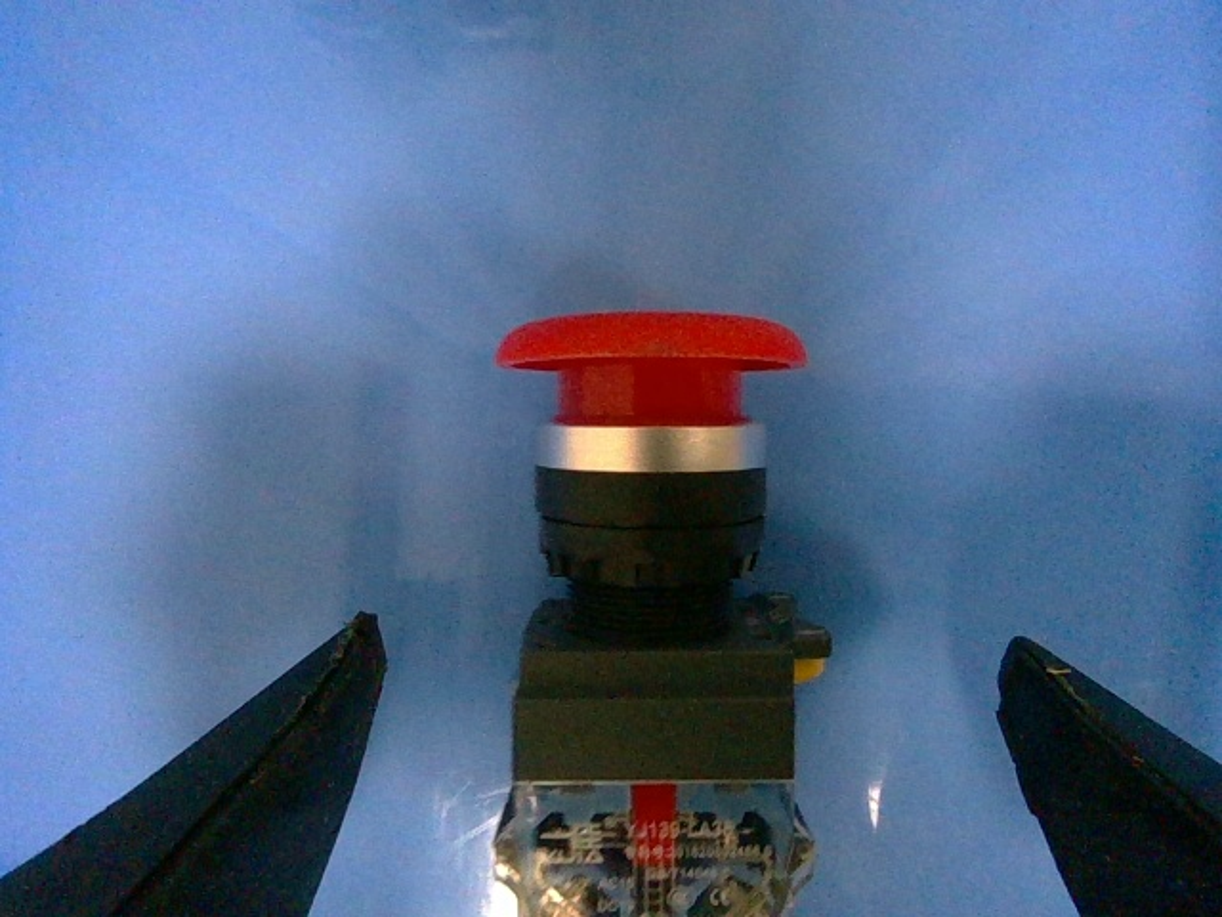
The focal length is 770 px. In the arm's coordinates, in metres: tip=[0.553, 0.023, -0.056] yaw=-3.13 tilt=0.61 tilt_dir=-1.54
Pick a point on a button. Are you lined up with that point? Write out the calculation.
Button: at (650, 554)
Spot straight below the gripper: (677, 630)
Error right in the image ≈ -0.004 m
Error up in the image ≈ 0.010 m
Image right, in the arm's axes = (cos(yaw), sin(yaw)) = (cos(-3.13), sin(-3.13)) = (-1.000, -0.012)
Image up, in the arm's axes = (-sin(yaw), cos(yaw)) = (0.012, -1.000)
Move = error right * image right + error up * image up = -0.004 * (-1.000, -0.012) + 0.010 * (0.012, -1.000) = (0.004, -0.010) m
Target = tip + move = (0.553, 0.023) + (0.004, -0.010) = (0.557, 0.013) m
Distance to move = sqrt(0.004^2 + (-0.010)^2) = 0.011 m
Lined up (within 0.02 m)? 0.011 < 0.02, so yes
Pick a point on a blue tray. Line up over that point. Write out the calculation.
Blue tray: at (230, 289)
Spot straight below the gripper: (677, 630)
Error right in the image ≈ -0.070 m
Error up in the image ≈ 0.050 m
Image right, in the arm's axes = (cos(yaw), sin(yaw)) = (cos(-3.13), sin(-3.13)) = (-1.000, -0.012)
Image up, in the arm's axes = (-sin(yaw), cos(yaw)) = (0.012, -1.000)
Move = error right * image right + error up * image up = -0.070 * (-1.000, -0.012) + 0.050 * (0.012, -1.000) = (0.071, -0.049) m
Target = tip + move = (0.553, 0.023) + (0.071, -0.049) = (0.624, -0.026) m
Distance to move = sqrt(0.071^2 + (-0.049)^2) = 0.086 m
Lined up before the move (within 0.02 m)? 0.086 >= 0.02, so no
